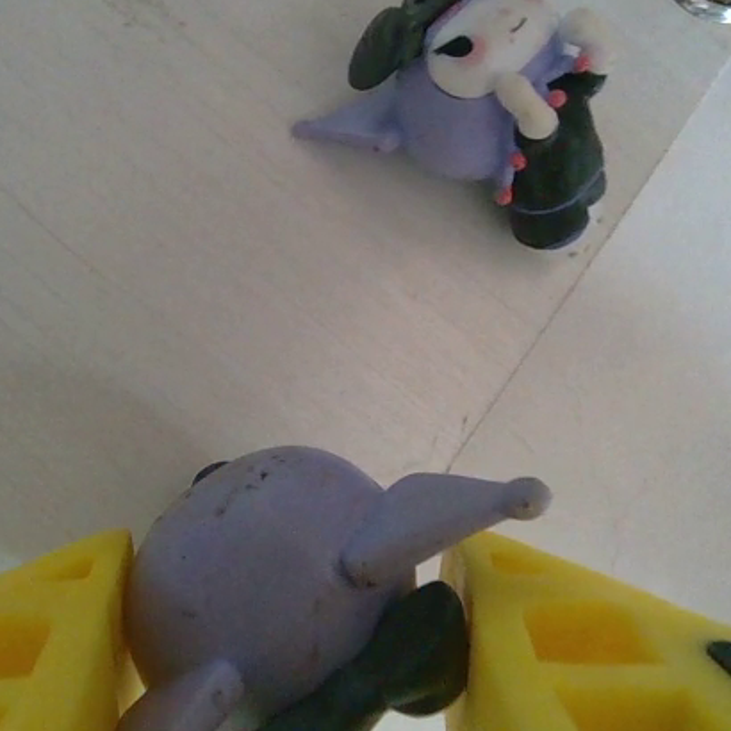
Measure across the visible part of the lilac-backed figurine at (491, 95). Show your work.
True size ≈ 4.8 cm
Opposite edges: (364, 35), (601, 148)
Size in the image = √((601 − 364)² + (148 − 35)²) = 263 px
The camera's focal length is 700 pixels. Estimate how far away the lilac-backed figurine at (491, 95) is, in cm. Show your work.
Depth = focal length × true size ÷ size in the image = 700 × 4.8 ÷ 263 = 12.8 cm
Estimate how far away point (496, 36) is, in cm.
11.8
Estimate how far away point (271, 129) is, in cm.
14.5
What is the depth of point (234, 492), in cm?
8.2
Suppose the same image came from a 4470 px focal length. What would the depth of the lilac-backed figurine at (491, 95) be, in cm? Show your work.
Depth = focal length × true size ÷ size in the image = 4470 × 4.8 ÷ 263 = 81.6 cm
